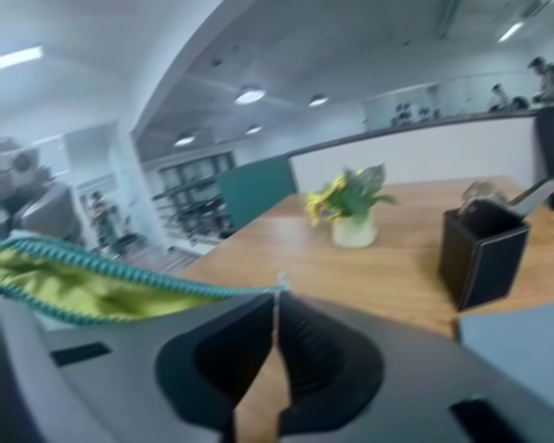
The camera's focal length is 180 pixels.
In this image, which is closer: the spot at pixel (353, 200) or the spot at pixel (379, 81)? spot at pixel (353, 200)
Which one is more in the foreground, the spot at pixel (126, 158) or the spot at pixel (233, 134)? spot at pixel (126, 158)
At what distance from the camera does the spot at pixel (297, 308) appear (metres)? 0.09
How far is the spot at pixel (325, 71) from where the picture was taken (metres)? 3.67
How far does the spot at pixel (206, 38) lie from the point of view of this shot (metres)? 1.08
